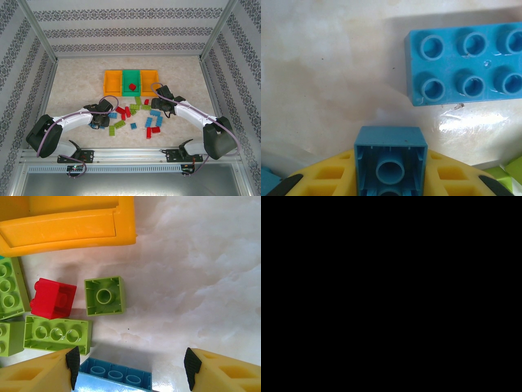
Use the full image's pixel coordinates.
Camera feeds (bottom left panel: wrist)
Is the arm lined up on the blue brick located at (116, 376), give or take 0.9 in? no
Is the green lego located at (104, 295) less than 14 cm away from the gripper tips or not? yes
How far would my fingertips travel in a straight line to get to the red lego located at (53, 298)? 8.2 cm
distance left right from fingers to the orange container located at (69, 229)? left by 4.8 cm
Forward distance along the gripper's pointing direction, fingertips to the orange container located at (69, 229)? 6.6 cm
